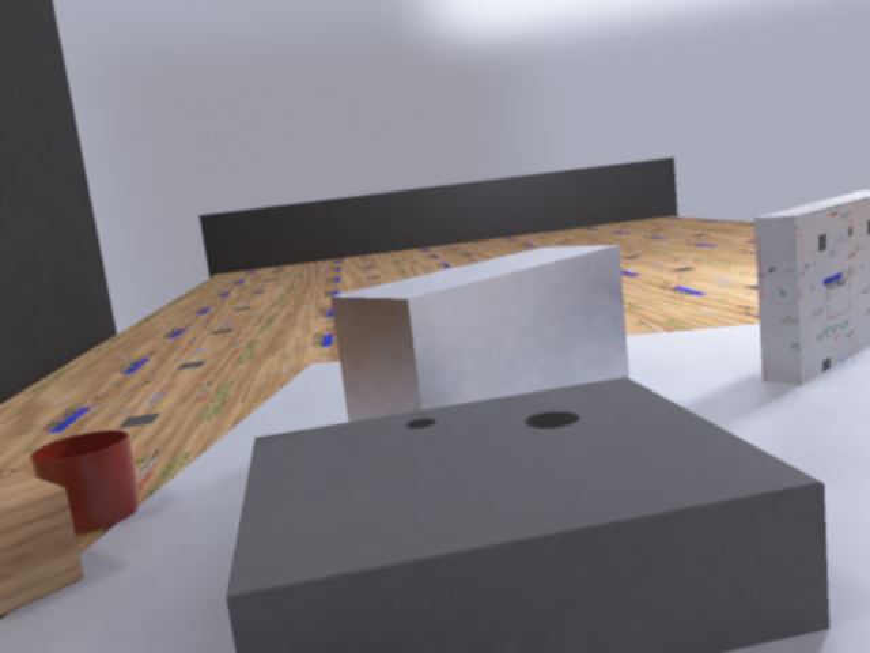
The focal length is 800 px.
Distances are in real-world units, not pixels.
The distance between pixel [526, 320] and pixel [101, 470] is 18.9 cm.
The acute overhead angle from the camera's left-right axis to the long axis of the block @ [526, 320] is 45°.
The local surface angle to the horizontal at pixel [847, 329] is 90°.
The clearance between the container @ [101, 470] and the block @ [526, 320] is 9.2 cm.
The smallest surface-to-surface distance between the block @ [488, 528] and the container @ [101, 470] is 7.4 cm.
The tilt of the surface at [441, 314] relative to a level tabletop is 90°.
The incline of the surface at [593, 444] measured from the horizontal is 0°.
